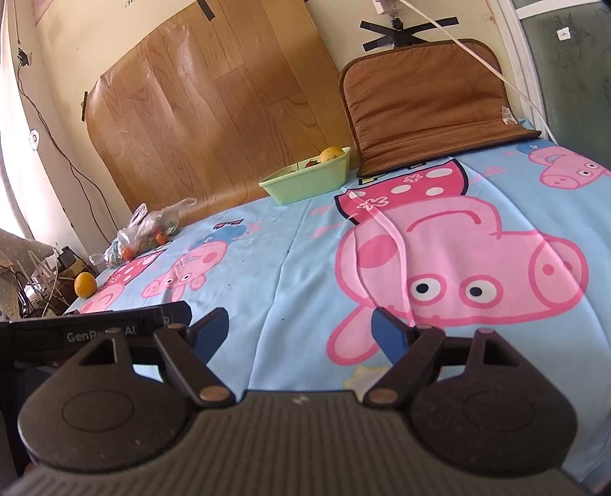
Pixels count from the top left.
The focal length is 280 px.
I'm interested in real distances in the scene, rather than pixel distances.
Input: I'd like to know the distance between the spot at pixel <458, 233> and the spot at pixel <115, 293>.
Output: Approx. 0.584 metres
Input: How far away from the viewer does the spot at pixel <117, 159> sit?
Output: Approx. 0.734 metres
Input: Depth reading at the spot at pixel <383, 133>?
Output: Approx. 0.557 metres
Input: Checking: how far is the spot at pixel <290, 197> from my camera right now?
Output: Approx. 0.512 metres
